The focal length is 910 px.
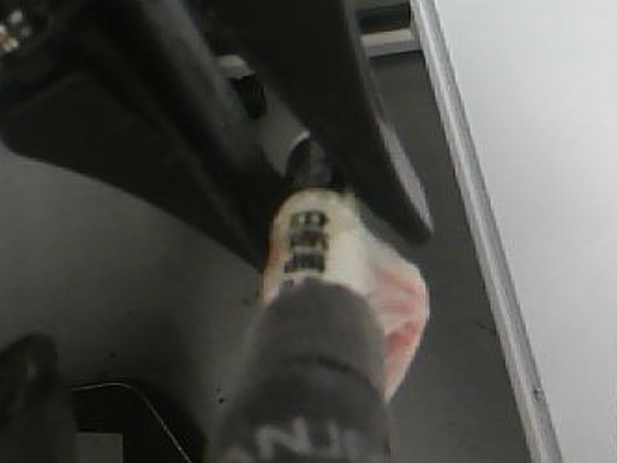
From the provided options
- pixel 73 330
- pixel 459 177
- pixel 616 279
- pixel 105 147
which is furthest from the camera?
pixel 73 330

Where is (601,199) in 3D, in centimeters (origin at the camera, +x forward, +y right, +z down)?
(41.9, 13.5, -1.5)

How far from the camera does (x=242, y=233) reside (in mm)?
171

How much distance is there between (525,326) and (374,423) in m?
0.378

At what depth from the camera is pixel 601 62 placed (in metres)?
0.416

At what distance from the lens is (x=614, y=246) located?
0.414m

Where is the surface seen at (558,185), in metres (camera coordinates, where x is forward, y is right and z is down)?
(0.442, 0.121, -0.023)

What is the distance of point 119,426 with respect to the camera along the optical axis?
1053mm

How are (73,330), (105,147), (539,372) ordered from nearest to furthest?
(105,147) → (539,372) → (73,330)

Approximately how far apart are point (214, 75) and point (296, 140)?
0.180 ft

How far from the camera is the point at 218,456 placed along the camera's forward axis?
97 millimetres

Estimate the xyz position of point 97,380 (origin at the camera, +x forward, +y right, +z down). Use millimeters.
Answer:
(1182, -264, 184)

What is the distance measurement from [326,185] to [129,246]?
1.112 meters

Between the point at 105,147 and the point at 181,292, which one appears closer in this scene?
the point at 105,147

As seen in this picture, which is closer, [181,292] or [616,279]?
[616,279]

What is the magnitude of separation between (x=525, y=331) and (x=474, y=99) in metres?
0.127

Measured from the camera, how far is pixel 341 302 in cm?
12.7

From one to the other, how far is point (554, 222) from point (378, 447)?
36.5 centimetres

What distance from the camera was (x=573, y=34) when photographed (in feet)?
1.411

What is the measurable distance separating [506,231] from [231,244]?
322 mm

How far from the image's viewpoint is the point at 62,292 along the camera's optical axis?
4.045 ft

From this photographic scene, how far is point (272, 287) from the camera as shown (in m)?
0.137
